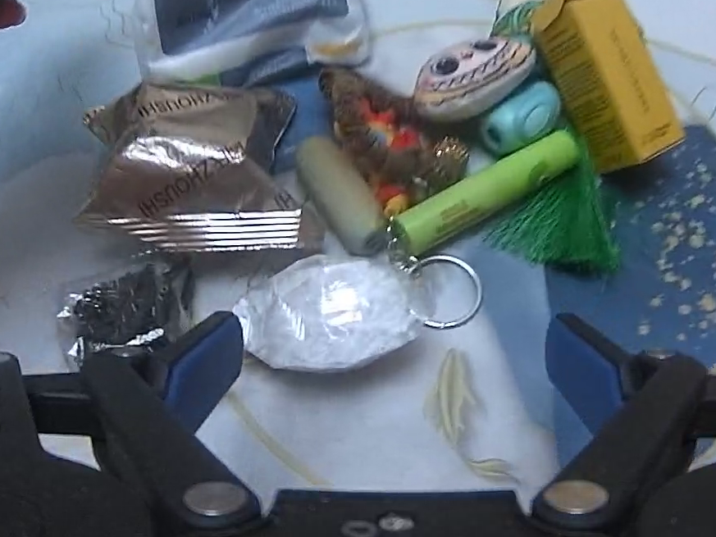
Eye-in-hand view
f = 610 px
<question>If the green tassel were shoved sideways into the white pouch, which side of the green tassel would take the hit, right or left, as the camera sees it?</question>
<answer>left</answer>
<question>In a NumPy image array indexed as img[row, col] with row 0 at the top, is the row index of the painted face charm smaller than that of the white pouch?</question>
<answer>yes</answer>
<question>The painted face charm never gets reached by a sideways scan starting at the image centre if the scan goes which way, left or right?</question>
<answer>left</answer>
<question>If this photo were flipped top to bottom, which half would the painted face charm appear in, right or left?</question>
<answer>right</answer>
<question>Would a small pan to the left move the green tube closer to the edge of the picture?</question>
<answer>yes</answer>
<question>To set a cup at the far right of the pair in the image, next to which object should it go, the white pouch or the green tube?</question>
<answer>the green tube</answer>
